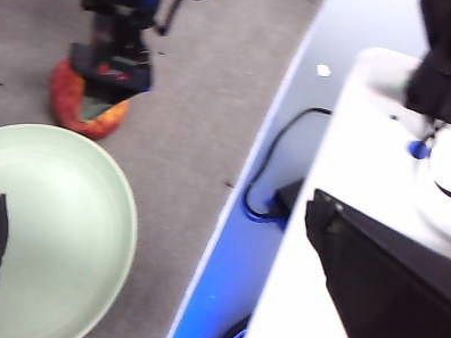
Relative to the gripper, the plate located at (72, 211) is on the left.
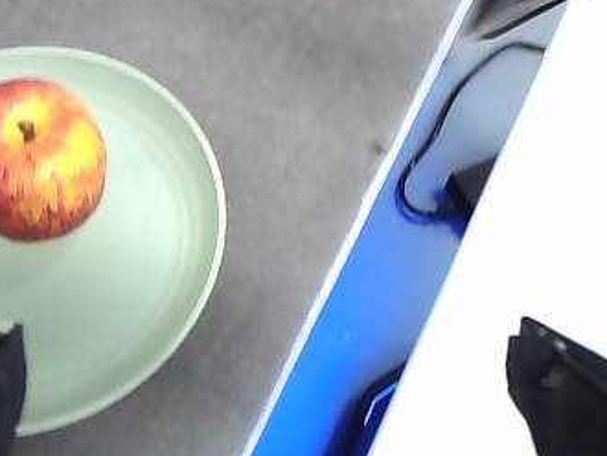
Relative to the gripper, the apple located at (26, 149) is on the left.
